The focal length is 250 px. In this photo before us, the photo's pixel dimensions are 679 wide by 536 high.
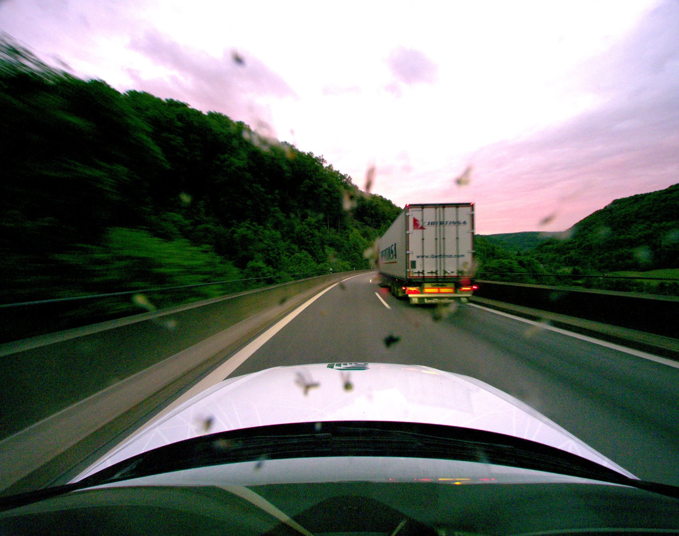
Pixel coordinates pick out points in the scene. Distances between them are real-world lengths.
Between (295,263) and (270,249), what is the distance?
327 inches

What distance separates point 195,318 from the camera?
4.82 meters

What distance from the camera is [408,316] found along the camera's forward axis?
8.69 meters

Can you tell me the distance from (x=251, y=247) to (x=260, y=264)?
6872 mm

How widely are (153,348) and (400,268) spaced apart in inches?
348

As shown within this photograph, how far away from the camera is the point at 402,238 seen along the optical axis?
34.8 ft

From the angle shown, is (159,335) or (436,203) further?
(436,203)

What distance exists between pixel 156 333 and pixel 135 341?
1.15ft

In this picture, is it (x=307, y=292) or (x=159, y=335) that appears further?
(x=307, y=292)

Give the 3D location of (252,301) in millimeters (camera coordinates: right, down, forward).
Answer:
(-2753, 1041, 7654)

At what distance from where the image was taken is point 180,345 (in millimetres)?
4365

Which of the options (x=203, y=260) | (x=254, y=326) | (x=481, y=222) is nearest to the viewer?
(x=254, y=326)

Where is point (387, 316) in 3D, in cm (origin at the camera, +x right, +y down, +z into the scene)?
(137, 155, 799)

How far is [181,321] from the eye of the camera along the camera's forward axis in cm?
444

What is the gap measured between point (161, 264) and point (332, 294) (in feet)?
29.8

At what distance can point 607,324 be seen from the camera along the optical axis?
5.91 m

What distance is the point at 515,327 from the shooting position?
6.40 metres

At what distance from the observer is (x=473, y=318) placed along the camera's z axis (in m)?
8.02

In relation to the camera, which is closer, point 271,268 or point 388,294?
point 388,294

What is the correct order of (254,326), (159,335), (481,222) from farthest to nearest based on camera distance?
(481,222) > (254,326) > (159,335)

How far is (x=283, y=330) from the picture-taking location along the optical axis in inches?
248

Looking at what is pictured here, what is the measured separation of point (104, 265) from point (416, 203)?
1968cm

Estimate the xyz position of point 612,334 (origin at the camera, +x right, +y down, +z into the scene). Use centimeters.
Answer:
(543, 137, 515)
